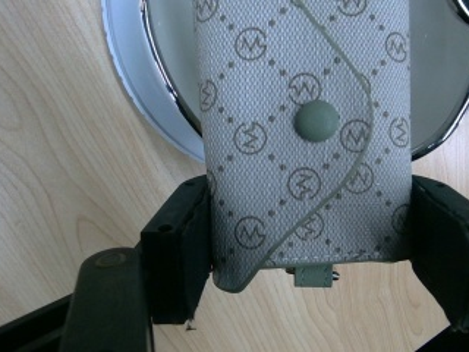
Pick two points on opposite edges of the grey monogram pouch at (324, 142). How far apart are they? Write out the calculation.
Actual size ~ 5.1 cm
Endpoints: (205, 146), (410, 140)
Apparent size = sqrt((410 - 205)**2 + (146 - 140)**2) = 205 px
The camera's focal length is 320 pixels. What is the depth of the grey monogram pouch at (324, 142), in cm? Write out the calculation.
Distance = focal length * actual size / apparent size = 320 * 5.1 / 205 = 8.0 cm
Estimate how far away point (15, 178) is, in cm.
15.6
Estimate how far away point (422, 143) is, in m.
0.13
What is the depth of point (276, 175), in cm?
7.6
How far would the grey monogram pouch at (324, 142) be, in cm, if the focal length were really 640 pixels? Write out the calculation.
Distance = focal length * actual size / apparent size = 640 * 5.1 / 205 = 15.9 cm
